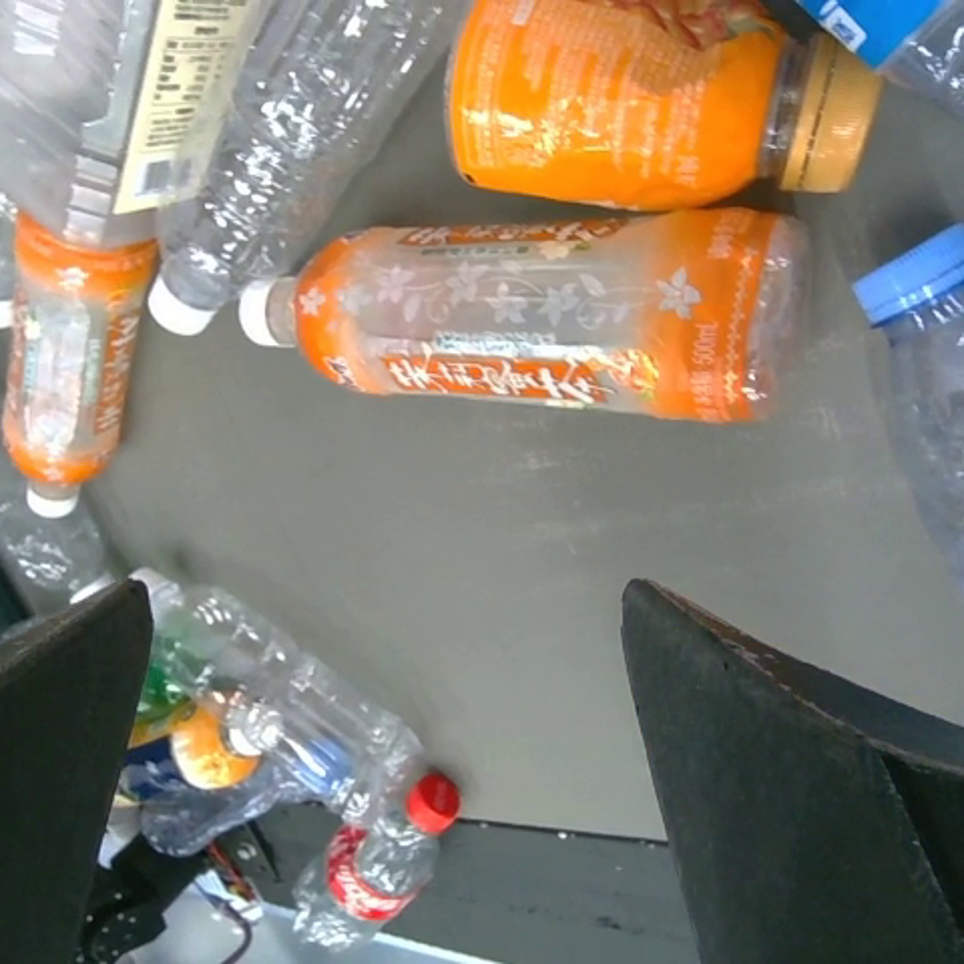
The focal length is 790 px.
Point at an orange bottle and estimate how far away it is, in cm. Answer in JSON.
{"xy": [639, 105], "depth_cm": 21.1}
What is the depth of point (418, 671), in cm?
44.3
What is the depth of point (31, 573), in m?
0.52
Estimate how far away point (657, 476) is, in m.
0.32
